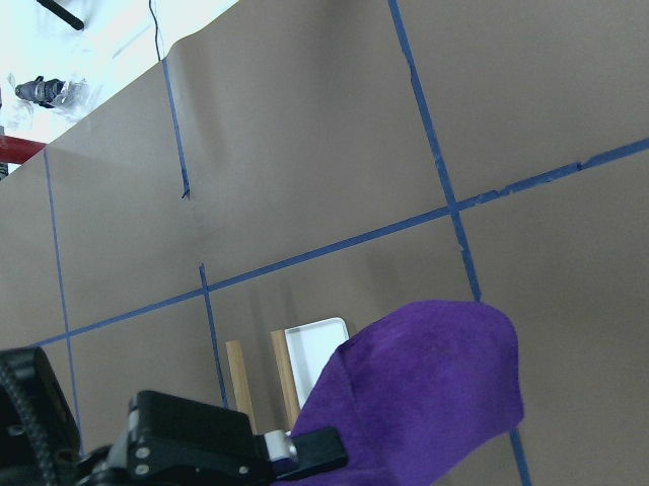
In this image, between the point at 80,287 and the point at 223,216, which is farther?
the point at 80,287

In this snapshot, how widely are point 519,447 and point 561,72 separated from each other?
38.0cm

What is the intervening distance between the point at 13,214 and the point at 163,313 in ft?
1.866

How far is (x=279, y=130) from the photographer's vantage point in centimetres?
65.6

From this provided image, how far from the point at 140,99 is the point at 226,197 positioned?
11.19 inches

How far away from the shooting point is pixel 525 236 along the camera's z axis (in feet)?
1.570

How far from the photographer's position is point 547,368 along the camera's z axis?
0.464 metres

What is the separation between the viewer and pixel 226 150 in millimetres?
712

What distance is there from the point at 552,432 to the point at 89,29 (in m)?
1.220

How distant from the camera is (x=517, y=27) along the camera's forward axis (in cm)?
48.8

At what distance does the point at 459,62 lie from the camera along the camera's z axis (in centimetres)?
52.0

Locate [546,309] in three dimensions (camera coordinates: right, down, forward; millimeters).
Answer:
(219, 68, 466)

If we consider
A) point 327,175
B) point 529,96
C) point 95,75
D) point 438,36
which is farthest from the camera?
point 95,75

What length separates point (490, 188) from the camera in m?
0.499

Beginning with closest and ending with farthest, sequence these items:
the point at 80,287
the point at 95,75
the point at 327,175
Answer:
the point at 327,175 < the point at 80,287 < the point at 95,75

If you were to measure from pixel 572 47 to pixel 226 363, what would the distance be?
23.33 inches

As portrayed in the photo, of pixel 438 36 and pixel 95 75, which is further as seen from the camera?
pixel 95 75

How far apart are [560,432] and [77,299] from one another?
0.859 meters

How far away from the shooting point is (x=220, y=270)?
71.2 centimetres

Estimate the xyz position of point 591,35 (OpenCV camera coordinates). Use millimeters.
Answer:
(256, -199, 450)

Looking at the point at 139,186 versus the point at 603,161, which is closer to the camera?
the point at 603,161

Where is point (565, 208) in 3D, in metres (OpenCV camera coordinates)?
(0.235, -0.033, 0.459)

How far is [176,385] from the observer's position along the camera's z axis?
0.758 metres
